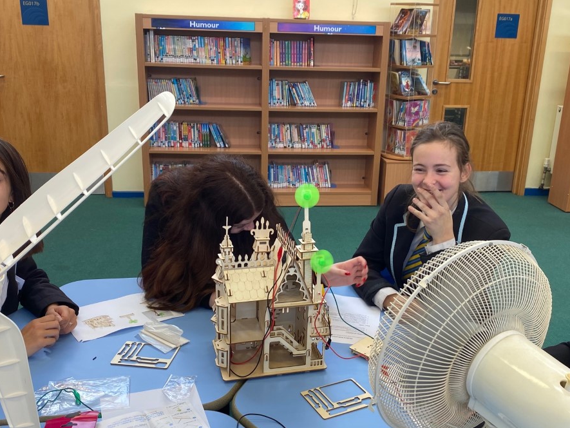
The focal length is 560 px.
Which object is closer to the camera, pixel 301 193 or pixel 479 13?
pixel 301 193

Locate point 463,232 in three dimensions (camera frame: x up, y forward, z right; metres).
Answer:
(-0.07, 2.02, 0.64)

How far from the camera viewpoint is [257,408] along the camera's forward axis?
4.60 feet

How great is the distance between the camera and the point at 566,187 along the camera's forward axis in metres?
5.34

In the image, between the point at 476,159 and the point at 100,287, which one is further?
the point at 476,159

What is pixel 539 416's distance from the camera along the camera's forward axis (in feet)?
2.63

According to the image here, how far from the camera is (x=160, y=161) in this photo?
5.22m

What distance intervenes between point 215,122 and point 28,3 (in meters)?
1.88

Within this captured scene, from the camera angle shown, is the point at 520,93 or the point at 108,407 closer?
the point at 108,407

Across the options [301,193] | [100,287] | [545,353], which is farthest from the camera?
[100,287]

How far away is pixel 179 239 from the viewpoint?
2.06 m

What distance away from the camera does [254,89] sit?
5276mm

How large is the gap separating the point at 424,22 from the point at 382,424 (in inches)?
171

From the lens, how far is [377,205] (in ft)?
17.8

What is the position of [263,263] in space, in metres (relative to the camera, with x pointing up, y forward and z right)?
(-0.14, 1.61, -0.06)

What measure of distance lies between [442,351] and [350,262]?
99cm

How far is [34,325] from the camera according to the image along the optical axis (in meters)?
1.63

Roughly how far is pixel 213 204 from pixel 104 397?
2.71 ft

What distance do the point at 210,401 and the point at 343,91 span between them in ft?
14.0

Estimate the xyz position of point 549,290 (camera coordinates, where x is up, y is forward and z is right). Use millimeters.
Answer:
(-139, 1010, 480)

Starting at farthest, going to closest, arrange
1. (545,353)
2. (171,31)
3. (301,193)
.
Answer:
(171,31), (301,193), (545,353)

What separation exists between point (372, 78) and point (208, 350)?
13.6 ft

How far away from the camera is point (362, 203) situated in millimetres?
5393
